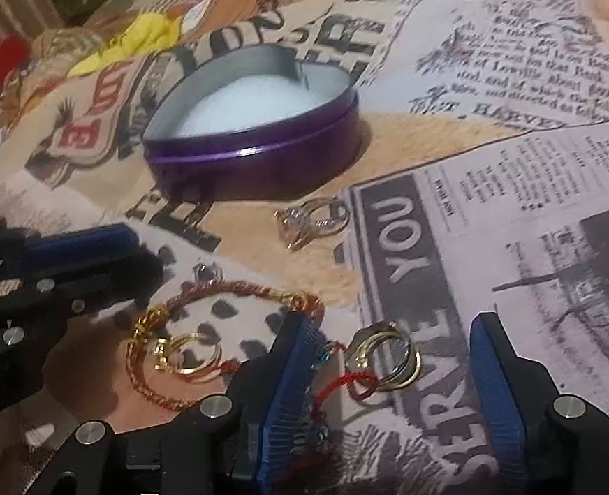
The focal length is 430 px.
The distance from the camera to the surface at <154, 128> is 7.3 in.
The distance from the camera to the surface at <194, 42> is 12.1 in.
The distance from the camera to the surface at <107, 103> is 12.0 in.
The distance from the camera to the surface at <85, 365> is 5.6 in.
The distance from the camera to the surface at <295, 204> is 7.4 in.
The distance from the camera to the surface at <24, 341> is 4.0 in.
